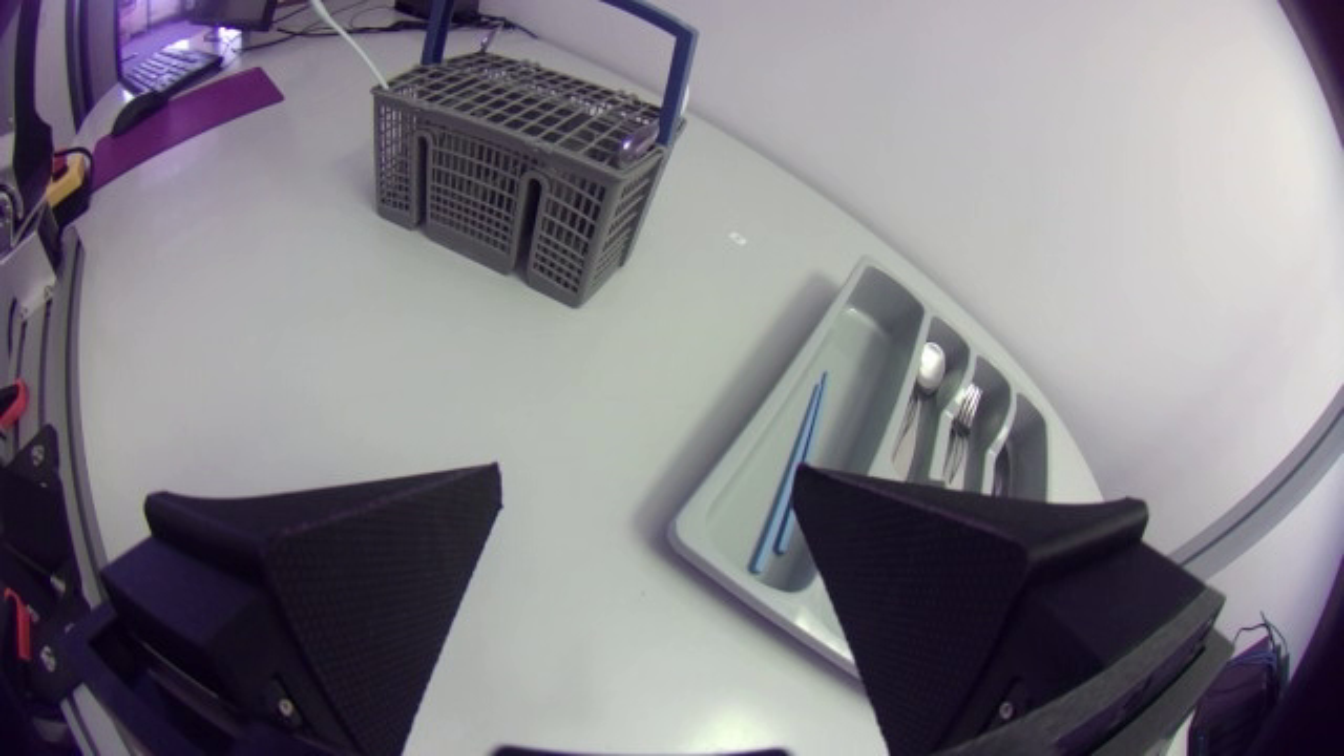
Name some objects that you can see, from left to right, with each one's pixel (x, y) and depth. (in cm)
1. gray dishwasher cutlery basket: [507, 164], 29.0 cm
2. silver spoon: [637, 143], 26.0 cm
3. blue chopstick: [780, 509], 28.6 cm
4. gray cutlery tray: [868, 341], 44.6 cm
5. silver spoon: [933, 368], 41.5 cm
6. silver fork: [962, 421], 39.9 cm

